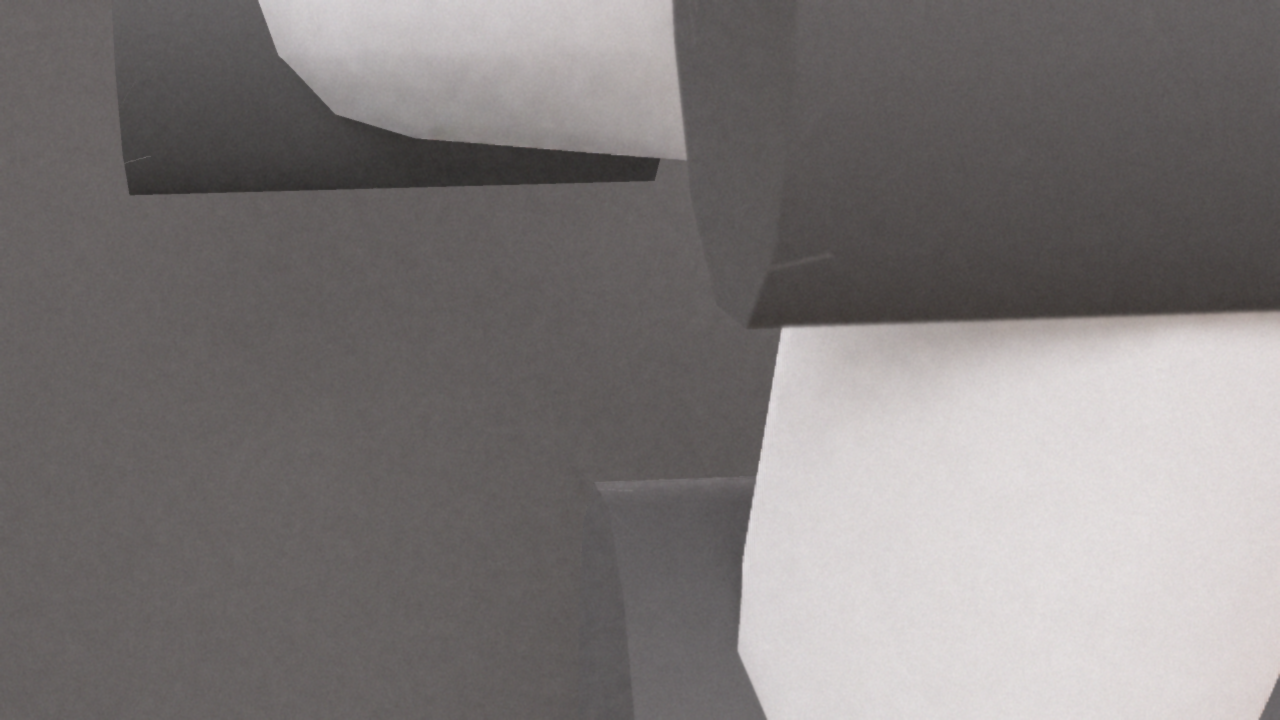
(1) Note to self: check how much farther the spot at pixel (419, 15) is from the camera than the spot at pixel (1035, 77). Answer in m.
Solution: 0.181 meters
(2) camera to the spot at pixel (549, 95) distance pls
Answer in m.
Solution: 0.387 meters
(3) Which is farther away in this picture, the spot at pixel (844, 289) or the spot at pixel (1029, 506)?
Solution: the spot at pixel (1029, 506)
(4) Of the two, the spot at pixel (371, 531) and the spot at pixel (1123, 20), which one is farther back?
Solution: the spot at pixel (371, 531)
(5) how far is it the spot at pixel (549, 95) to the spot at pixel (1035, 77)
Answer in m.
Solution: 0.160 meters
